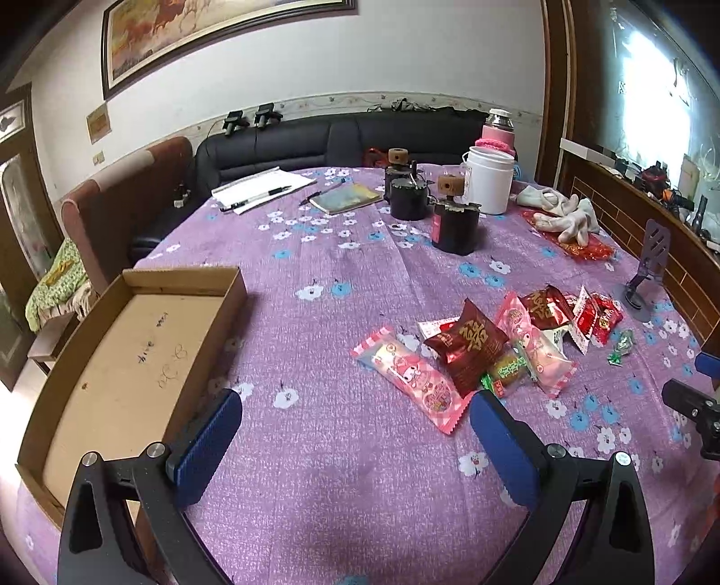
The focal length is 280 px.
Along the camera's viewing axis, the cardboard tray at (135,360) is 8 inches out.
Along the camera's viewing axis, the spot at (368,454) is 6 inches out.
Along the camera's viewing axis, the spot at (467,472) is 6 inches out.
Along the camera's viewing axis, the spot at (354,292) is 11 inches out.
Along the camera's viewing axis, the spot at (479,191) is 16 inches out.
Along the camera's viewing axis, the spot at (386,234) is 14 inches out.
